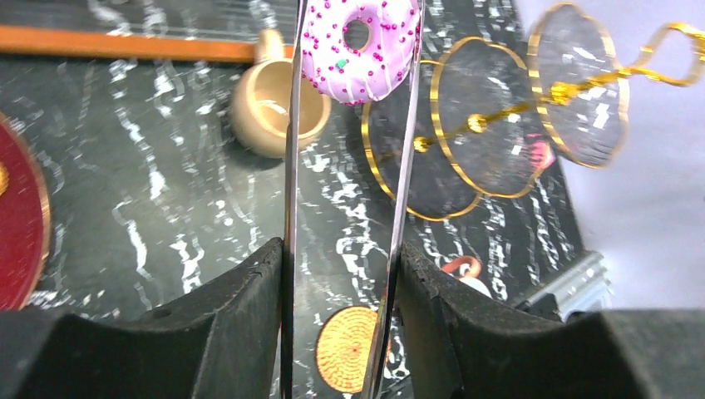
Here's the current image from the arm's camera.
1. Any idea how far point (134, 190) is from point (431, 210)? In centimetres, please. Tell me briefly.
Around 39.4 cm, point to point.
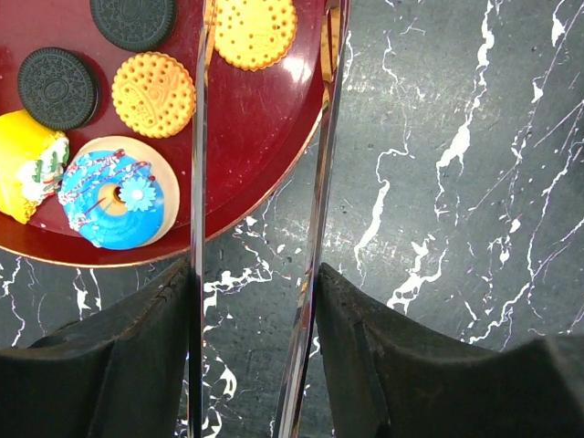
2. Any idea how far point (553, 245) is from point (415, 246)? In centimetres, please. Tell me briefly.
Around 9.1 cm, point to point.
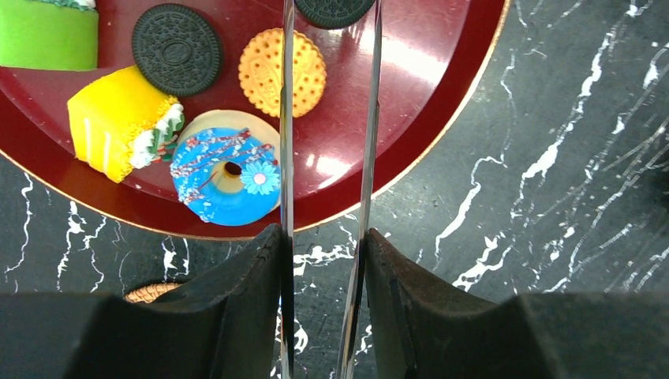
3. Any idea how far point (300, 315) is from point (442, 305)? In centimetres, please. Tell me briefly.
Around 22.9 cm, point to point.
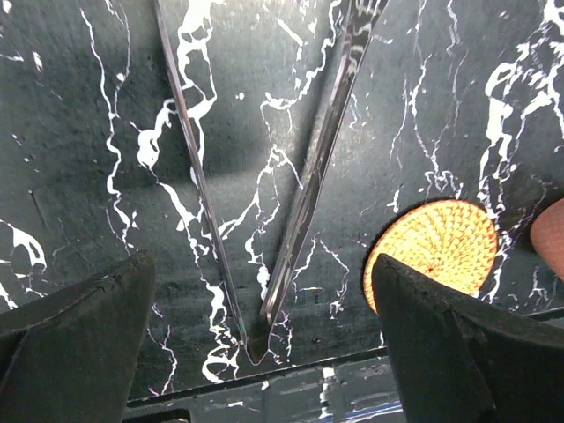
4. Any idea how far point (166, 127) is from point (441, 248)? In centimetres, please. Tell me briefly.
Around 20.6 cm, point to point.
